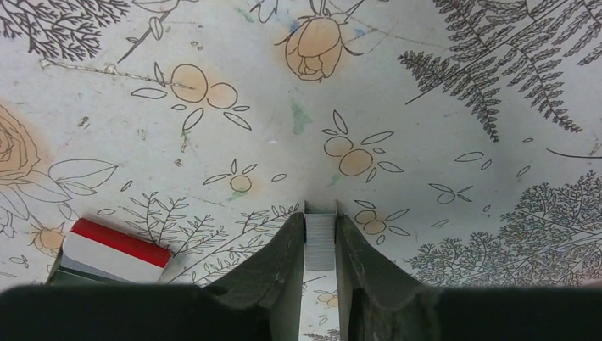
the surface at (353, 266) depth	8.7 centimeters.
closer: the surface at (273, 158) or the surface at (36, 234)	The surface at (273, 158).
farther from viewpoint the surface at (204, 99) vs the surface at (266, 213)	The surface at (266, 213).
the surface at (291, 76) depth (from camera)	11.0 centimeters.
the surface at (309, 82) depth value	11.1 centimeters.
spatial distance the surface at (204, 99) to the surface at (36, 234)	10.3 centimeters.
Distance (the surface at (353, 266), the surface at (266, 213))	6.7 centimeters.
